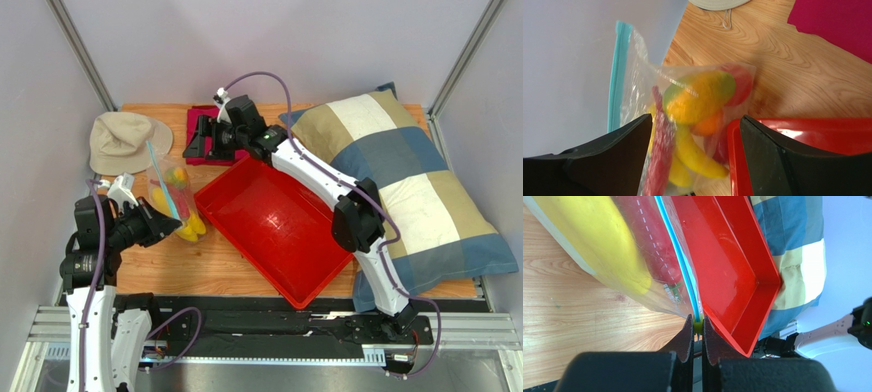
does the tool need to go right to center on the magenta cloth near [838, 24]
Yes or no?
yes
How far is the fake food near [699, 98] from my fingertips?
Distance from the fingertips to the fake food near [699, 98]: 9.2 centimetres.
